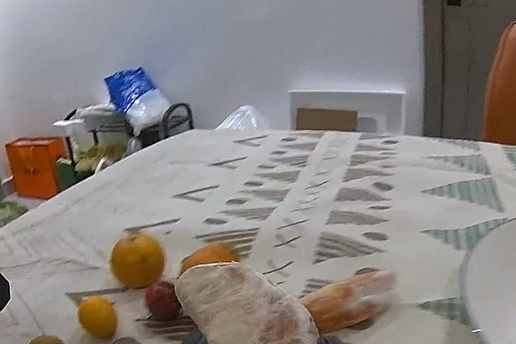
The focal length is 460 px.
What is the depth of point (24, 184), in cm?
243.8
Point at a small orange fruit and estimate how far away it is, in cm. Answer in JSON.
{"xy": [137, 259], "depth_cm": 30.1}
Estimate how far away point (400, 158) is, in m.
0.474
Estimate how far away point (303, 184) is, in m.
0.441
